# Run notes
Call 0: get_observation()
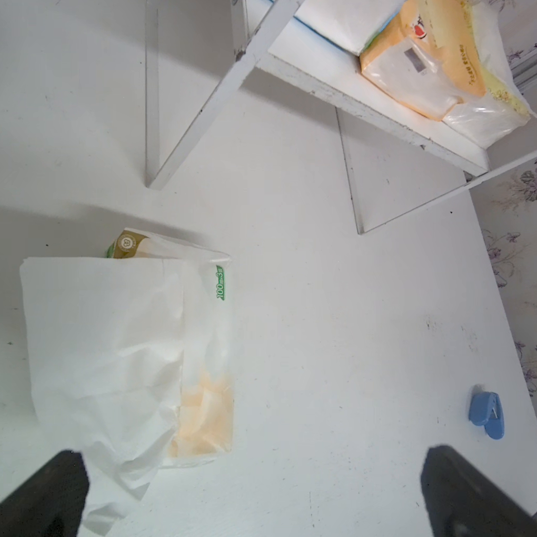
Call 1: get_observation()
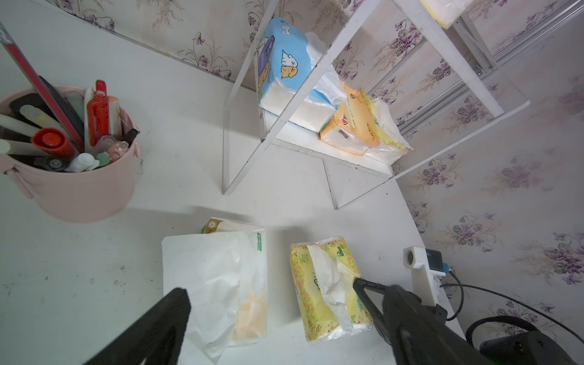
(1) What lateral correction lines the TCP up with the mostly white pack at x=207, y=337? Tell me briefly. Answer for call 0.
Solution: Approximately 0.036 meters left.
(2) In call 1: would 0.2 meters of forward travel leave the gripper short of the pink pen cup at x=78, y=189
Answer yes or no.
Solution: no
